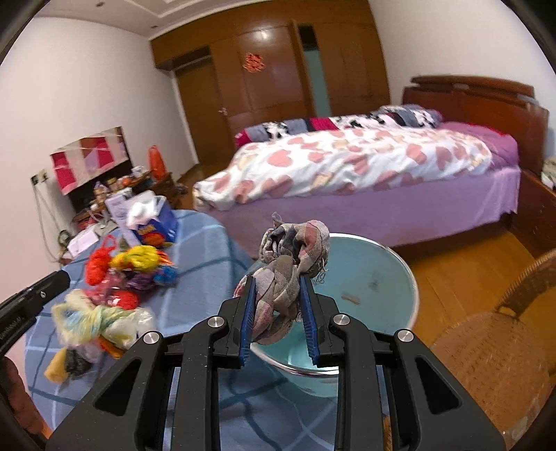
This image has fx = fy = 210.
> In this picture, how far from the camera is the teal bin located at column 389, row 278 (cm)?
26.7 centimetres
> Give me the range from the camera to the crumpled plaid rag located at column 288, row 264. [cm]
11.8 centimetres
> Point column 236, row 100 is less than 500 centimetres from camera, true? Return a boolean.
true
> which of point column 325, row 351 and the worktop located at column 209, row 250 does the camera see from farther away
the worktop located at column 209, row 250
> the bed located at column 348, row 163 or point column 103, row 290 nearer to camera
point column 103, row 290
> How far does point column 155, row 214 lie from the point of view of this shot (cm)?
34.1 centimetres
